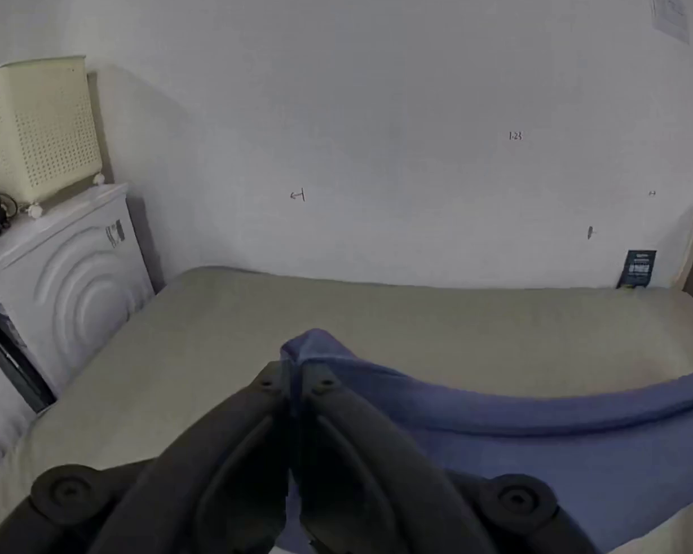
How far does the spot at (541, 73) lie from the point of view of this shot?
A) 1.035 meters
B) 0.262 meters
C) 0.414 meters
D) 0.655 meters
D
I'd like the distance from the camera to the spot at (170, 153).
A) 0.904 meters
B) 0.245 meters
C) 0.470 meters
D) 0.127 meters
A
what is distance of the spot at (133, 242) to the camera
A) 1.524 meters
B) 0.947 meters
B
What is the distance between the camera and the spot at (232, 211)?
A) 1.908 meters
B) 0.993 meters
B
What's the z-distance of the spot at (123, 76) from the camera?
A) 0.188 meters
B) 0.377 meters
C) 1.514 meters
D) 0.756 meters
D
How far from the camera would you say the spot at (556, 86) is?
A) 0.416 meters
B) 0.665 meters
B
